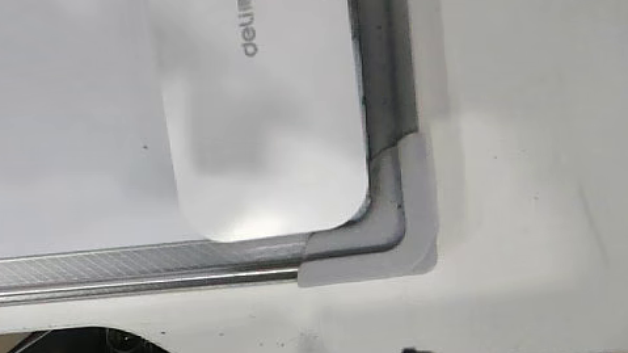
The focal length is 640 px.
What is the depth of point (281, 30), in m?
0.196
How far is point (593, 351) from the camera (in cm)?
22.8
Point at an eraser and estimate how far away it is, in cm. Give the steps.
Pixel: (255, 101)
Edge pixels: (165, 109), (360, 84)
Size in pixels = sqrt((360 - 165)**2 + (109 - 84)**2) = 197 px
Physical size ~ 6.1 cm
Depth = focal length * physical size / size in pixels = 640 * 6.1 / 197 = 19.8 cm
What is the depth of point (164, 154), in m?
0.238
